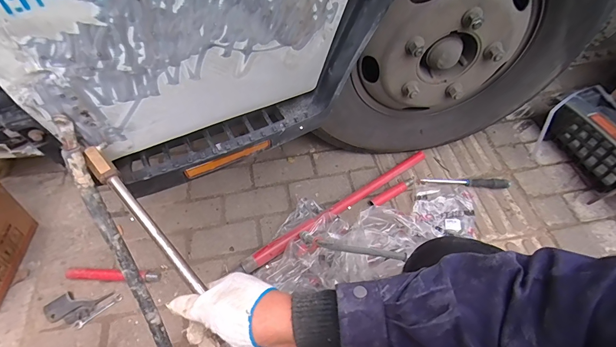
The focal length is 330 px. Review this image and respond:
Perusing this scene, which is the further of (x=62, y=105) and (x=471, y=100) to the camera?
(x=471, y=100)

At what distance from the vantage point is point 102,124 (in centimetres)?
43.3

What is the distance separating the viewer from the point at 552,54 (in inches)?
31.41

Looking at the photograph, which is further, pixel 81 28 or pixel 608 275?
pixel 81 28

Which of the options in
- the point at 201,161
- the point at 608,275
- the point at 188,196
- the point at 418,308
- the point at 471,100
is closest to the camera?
the point at 608,275

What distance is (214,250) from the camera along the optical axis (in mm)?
922

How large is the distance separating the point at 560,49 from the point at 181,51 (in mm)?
856

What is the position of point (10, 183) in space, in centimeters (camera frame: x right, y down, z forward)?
(-96.4, 3.2, 108.2)

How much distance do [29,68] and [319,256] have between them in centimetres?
69.0

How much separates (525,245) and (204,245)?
0.869m

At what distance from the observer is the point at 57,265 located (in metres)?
0.918

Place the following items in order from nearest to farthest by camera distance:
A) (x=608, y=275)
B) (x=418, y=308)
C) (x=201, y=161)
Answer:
(x=608, y=275)
(x=418, y=308)
(x=201, y=161)

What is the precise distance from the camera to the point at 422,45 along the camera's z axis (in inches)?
27.73

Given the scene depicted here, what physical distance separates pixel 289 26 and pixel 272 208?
2.024 feet

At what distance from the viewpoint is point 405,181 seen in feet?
3.291

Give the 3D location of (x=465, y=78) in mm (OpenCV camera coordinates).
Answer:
(387, -233, 818)

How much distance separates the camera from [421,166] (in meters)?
1.043

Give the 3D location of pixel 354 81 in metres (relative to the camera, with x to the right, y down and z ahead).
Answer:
(0.115, -0.228, 0.829)

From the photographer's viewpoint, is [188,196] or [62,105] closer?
[62,105]

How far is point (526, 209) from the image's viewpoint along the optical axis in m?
0.951

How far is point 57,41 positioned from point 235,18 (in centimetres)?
18.5

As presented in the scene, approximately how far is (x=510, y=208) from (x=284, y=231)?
0.648 metres

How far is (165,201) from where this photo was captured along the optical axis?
1.018m
